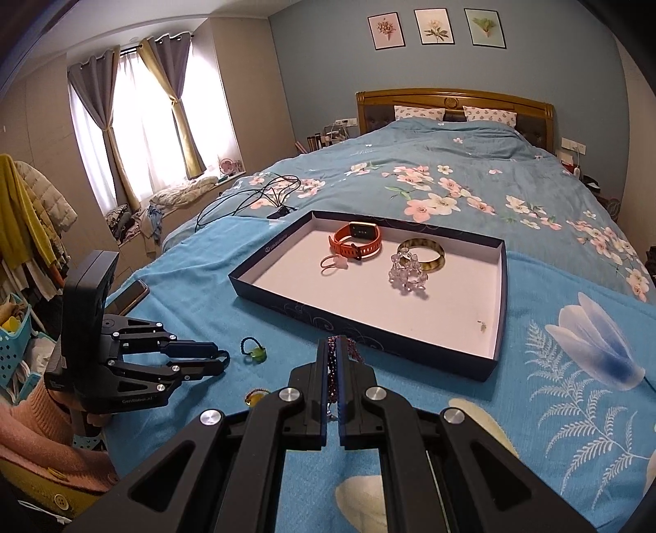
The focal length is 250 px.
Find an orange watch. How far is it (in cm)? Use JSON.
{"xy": [358, 230], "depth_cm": 35.2}
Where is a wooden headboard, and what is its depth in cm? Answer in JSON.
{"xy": [374, 104], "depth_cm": 185.6}
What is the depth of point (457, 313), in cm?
22.6
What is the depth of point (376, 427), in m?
0.068
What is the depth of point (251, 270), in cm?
32.0
